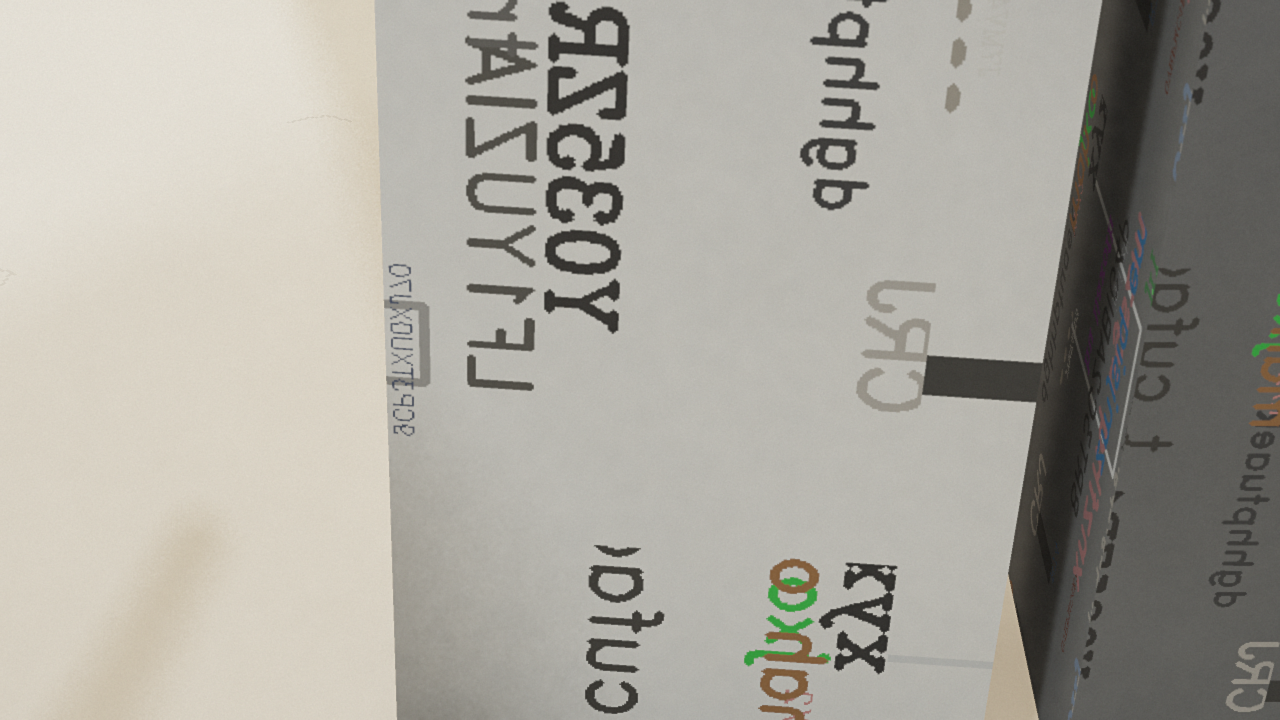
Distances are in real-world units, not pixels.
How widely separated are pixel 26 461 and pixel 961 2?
0.219 meters

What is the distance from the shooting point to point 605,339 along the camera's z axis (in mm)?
372

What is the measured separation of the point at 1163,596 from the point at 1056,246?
0.064 m

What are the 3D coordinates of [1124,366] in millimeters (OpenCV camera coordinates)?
(70, 1, 371)

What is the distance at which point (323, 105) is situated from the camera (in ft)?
1.891

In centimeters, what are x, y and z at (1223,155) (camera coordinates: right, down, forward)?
(7.7, -2.7, 34.1)

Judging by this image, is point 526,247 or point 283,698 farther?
point 283,698

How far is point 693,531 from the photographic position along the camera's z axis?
15.49 inches

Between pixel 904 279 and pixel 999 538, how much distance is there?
5.0 cm

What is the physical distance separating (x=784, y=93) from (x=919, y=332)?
44mm

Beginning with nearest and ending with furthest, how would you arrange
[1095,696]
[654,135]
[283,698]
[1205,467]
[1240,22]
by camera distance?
[1240,22]
[654,135]
[1205,467]
[1095,696]
[283,698]

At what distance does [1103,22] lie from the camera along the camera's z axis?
15.25 inches

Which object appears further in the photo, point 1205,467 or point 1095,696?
point 1095,696

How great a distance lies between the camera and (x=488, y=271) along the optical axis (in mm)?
366

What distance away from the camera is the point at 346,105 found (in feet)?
1.892

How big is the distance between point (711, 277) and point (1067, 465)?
0.079 meters

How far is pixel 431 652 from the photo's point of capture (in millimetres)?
413

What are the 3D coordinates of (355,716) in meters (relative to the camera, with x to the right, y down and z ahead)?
(-0.047, 0.059, 0.427)

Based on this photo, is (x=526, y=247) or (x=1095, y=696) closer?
(x=526, y=247)

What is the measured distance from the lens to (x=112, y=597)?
0.447 m

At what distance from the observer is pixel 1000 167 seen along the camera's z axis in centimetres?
35.0

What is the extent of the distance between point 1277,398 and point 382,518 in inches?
6.74

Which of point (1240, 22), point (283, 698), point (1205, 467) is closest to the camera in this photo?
point (1240, 22)
